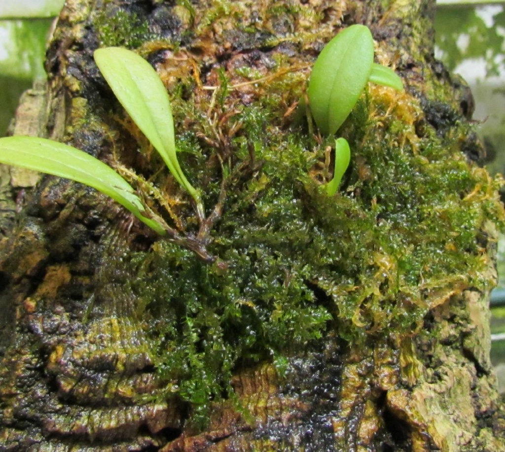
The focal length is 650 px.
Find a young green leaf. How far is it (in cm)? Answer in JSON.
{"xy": [144, 103], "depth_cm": 12.0}
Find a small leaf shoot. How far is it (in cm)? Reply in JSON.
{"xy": [339, 165], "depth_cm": 12.0}
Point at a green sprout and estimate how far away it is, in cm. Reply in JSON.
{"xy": [344, 86], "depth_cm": 12.3}
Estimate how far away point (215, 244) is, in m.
0.12
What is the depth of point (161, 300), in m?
0.12
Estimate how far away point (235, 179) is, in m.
0.12
